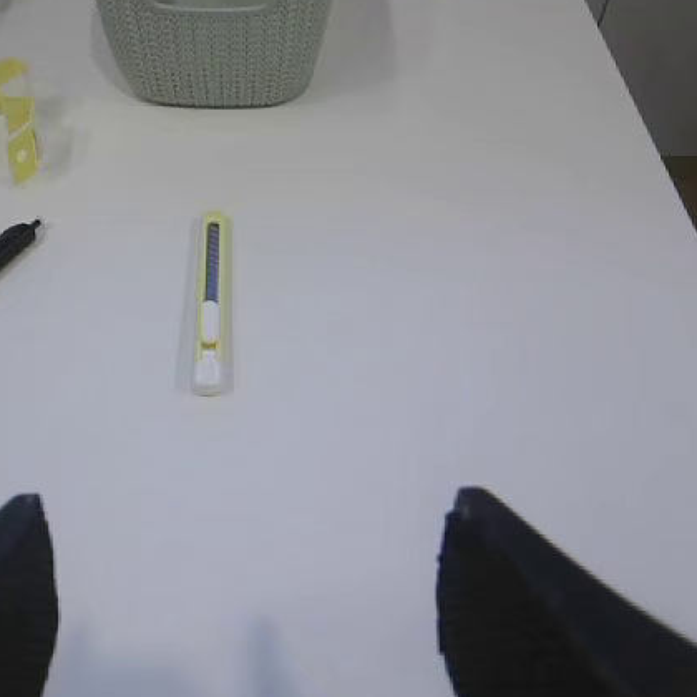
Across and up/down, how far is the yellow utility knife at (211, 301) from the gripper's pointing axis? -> Left by 1.0 centimetres / down by 8.2 centimetres.
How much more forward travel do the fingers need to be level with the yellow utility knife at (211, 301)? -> Approx. 29.5 centimetres.
